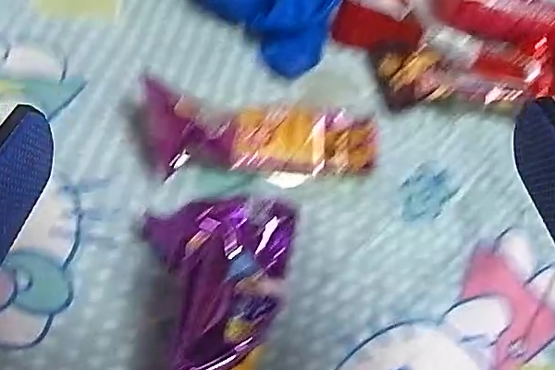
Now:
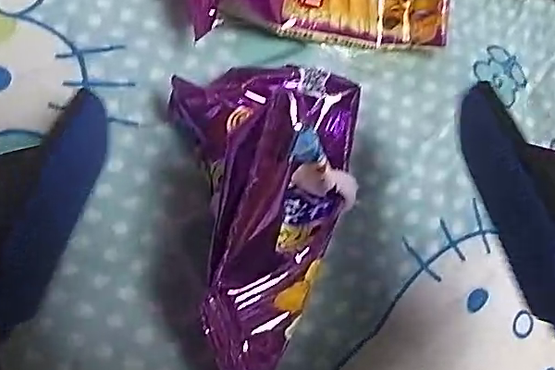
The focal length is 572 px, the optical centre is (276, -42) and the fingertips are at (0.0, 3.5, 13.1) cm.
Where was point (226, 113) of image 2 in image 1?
[188, 237]
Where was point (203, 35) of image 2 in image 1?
[171, 173]
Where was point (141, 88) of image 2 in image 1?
[123, 215]
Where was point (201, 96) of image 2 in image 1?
[168, 225]
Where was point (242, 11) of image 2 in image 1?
[202, 154]
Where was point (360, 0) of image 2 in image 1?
[301, 137]
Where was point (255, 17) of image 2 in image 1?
[211, 159]
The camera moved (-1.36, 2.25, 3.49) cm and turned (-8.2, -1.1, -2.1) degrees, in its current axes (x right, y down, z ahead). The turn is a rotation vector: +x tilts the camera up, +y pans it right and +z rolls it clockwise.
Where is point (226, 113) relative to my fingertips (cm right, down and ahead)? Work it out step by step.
Same point in image 1: (188, 237)
Lens distortion: too large to triangulate
Estimated depth ≈ 11.9 cm
Right of the camera = (x − centre x) × depth / focal length = (226 − 276) × 11.9 / 572 = -1.0 cm
Down from the camera = (y − centre y) × depth / focal length = (113 − (-42)) × 11.9 / 572 = 3.2 cm
Offset = (right, down, depth) − fingertips = (-1.0, 3.2, 11.9) − (0.0, 3.5, 13.1) = (-1.0, -0.3, -1.2) cm
If I closed now, would that point be between the fingertips? yes
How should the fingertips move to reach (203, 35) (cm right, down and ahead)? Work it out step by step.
Same point in image 1: (171, 173)
Lens distortion: too large to triangulate
Estimated depth ≈ 13.8 cm
Right of the camera = (x − centre x) × depth / focal length = (203 − 276) × 13.8 / 572 = -1.8 cm
Down from the camera = (y − centre y) × depth / focal length = (35 − (-42)) × 13.8 / 572 = 1.9 cm
Offset = (right, down, depth) − fingertips = (-1.8, 1.9, 13.8) − (0.0, 3.5, 13.1) = (-1.8, -1.6, 0.7) cm
If I closed now, would that point be between the fingertips? maybe
